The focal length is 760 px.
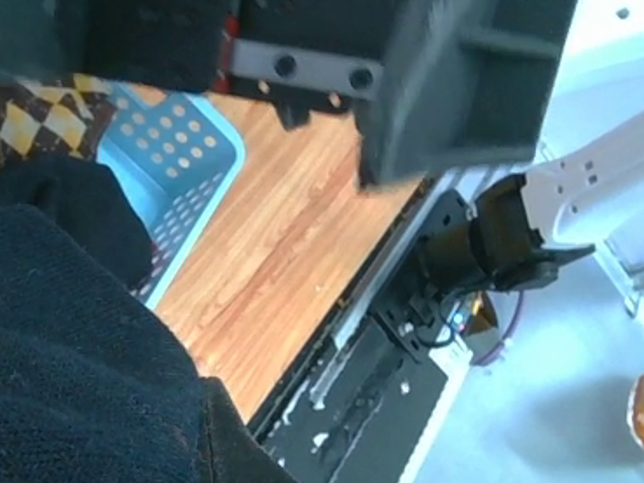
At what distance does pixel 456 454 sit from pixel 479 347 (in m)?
0.112

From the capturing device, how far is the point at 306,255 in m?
0.636

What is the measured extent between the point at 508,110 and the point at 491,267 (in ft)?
1.651

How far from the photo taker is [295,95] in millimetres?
207

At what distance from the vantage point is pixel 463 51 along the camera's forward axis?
143mm

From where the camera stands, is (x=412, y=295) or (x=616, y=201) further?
(x=412, y=295)

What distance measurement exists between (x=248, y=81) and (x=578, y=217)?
43.4 cm

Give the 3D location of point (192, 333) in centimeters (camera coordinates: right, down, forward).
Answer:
(-9.4, 6.6, 53.3)

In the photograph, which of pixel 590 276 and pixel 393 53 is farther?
pixel 590 276

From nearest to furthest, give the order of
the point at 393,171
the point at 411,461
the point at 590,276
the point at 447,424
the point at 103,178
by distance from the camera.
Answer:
the point at 393,171, the point at 103,178, the point at 411,461, the point at 447,424, the point at 590,276

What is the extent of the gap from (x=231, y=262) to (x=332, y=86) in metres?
0.389

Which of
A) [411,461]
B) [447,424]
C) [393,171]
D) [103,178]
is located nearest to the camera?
[393,171]

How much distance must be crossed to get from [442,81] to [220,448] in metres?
0.073

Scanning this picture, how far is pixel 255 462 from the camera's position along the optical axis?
3.67 inches

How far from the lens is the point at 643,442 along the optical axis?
2.897 ft

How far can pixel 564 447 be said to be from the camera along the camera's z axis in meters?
0.796

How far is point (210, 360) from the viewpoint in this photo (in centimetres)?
53.4

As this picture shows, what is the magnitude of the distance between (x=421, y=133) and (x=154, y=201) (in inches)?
16.46

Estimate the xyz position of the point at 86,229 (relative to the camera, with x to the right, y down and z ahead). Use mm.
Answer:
(-130, -7, 403)

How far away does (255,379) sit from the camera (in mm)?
558

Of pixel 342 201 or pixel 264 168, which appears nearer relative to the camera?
pixel 264 168

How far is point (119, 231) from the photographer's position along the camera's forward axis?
419 millimetres

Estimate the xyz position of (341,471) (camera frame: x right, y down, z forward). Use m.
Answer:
(0.013, 0.177, 0.580)
